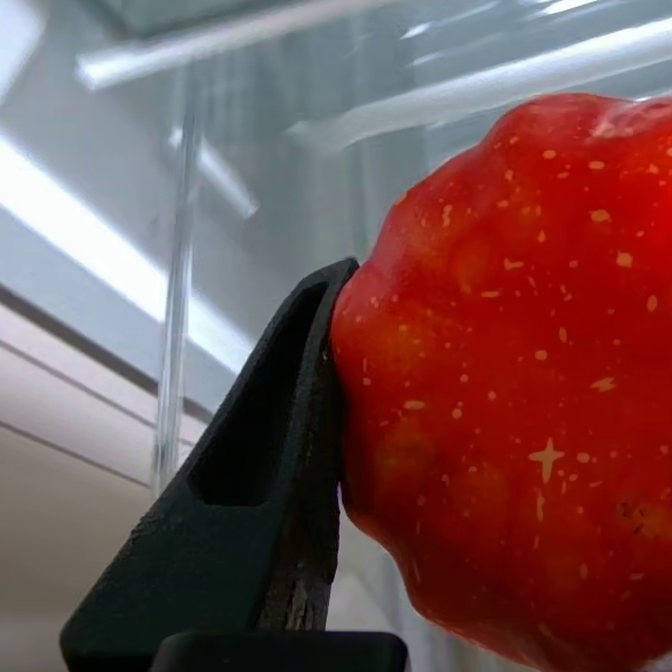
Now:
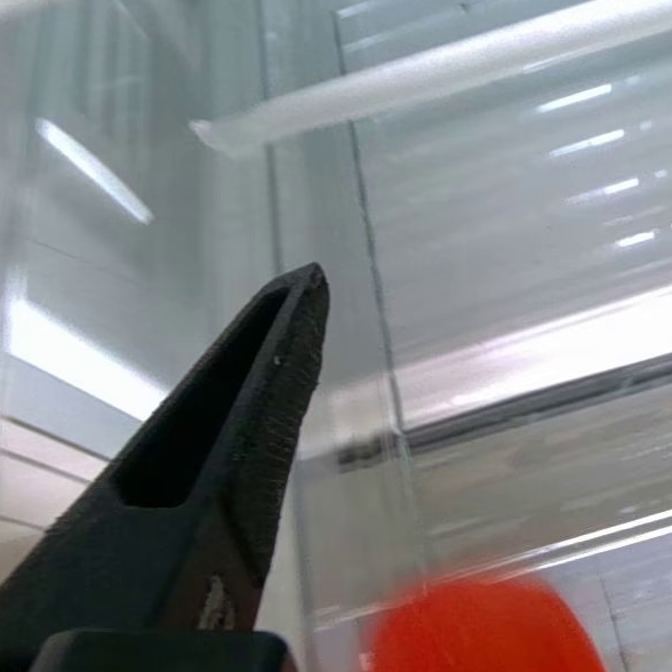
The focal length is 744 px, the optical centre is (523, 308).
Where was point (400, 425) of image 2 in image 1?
hidden
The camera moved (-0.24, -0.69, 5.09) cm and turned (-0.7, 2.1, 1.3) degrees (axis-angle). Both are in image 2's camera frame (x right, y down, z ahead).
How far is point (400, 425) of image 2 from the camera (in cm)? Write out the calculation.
In image 1: hidden, so can't triangulate
Depth by eye ≈ 31.1 cm
